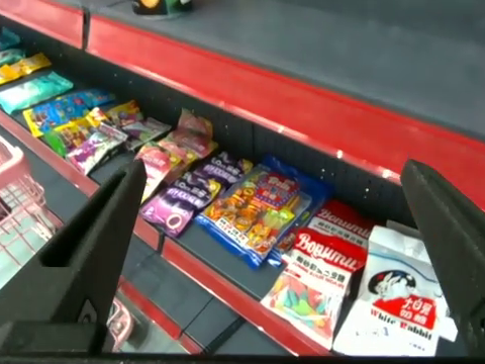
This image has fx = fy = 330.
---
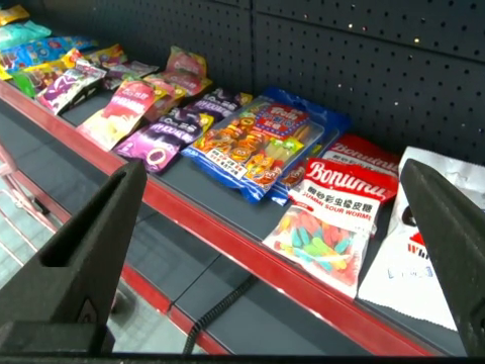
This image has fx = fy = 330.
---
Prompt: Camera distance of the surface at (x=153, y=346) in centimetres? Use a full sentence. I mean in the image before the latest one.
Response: The distance from the camera to the surface at (x=153, y=346) is 98.5 centimeters.

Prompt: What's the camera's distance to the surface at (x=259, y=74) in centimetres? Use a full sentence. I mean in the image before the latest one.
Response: From the lens, the surface at (x=259, y=74) is about 25.3 centimeters away.

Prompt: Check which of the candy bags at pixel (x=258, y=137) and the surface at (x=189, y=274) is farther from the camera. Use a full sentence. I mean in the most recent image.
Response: Of the candy bags at pixel (x=258, y=137) and the surface at (x=189, y=274), the one farther from the camera is the surface at (x=189, y=274).

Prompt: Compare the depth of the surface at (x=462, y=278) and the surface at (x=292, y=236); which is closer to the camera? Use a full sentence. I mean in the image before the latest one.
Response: Of the surface at (x=462, y=278) and the surface at (x=292, y=236), the lower depth value goes to the surface at (x=462, y=278).

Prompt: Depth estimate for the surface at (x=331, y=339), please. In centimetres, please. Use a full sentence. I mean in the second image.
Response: The camera depth at the surface at (x=331, y=339) is 73.9 centimeters.

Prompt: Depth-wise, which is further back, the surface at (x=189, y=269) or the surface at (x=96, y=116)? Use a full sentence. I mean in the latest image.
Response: Comparing how far the surface at (x=189, y=269) and the surface at (x=96, y=116) are from the camera, the farther is the surface at (x=189, y=269).

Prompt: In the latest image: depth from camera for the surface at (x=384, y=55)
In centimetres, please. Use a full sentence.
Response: The surface at (x=384, y=55) has a depth from the camera of 48.0 centimeters.

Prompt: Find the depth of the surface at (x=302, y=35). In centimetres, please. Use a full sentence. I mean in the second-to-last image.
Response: Looking through the camera, the surface at (x=302, y=35) is about 30.3 centimeters away.

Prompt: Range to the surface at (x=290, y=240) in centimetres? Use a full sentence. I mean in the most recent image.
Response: The camera is separated from the surface at (x=290, y=240) by 41.4 centimeters.

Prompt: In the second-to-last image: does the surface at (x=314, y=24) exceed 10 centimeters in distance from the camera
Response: yes

